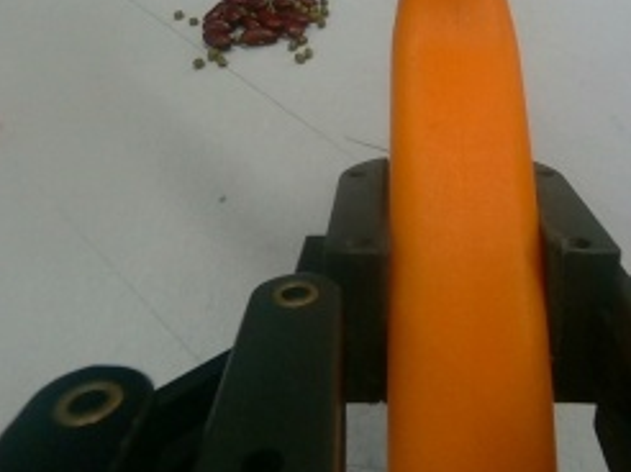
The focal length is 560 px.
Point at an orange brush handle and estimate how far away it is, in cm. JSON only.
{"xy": [470, 386], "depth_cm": 7.4}
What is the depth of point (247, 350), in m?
0.061
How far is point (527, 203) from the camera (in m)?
0.088
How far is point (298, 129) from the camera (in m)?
0.235
